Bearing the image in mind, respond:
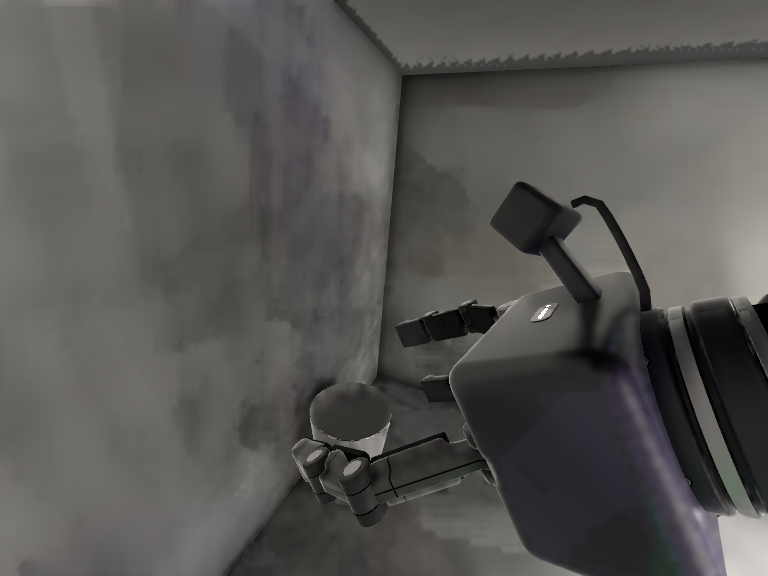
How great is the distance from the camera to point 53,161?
9.0 cm

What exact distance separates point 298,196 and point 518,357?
16.4cm

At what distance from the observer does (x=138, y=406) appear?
0.418 ft

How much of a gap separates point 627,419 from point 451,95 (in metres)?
0.317

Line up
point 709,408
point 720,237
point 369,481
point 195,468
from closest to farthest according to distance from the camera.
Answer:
point 709,408 → point 369,481 → point 195,468 → point 720,237

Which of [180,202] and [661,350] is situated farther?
[180,202]

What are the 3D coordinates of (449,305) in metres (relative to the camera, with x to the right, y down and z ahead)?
(0.079, 0.021, 0.359)

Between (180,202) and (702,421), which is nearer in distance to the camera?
(702,421)

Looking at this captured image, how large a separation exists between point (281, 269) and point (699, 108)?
34.3 centimetres

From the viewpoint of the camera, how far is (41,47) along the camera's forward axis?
83mm

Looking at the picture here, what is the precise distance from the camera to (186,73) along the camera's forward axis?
0.119 metres

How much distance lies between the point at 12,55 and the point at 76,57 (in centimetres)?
1.5

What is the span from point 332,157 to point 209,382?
17.0 cm

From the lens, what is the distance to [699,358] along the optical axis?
3.25 inches

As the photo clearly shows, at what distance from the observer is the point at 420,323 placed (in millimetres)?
244

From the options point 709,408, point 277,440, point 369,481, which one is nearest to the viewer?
point 709,408

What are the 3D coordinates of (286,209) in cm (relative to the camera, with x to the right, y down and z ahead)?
(-6.1, -4.9, 18.8)

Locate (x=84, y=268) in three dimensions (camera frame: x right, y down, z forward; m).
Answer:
(-0.102, -0.007, 0.102)

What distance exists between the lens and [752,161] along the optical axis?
0.232 m

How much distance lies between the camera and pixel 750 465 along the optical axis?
7.2 centimetres

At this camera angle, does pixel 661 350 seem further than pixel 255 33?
No

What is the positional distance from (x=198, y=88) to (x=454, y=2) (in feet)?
0.531

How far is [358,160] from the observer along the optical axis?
0.260 metres
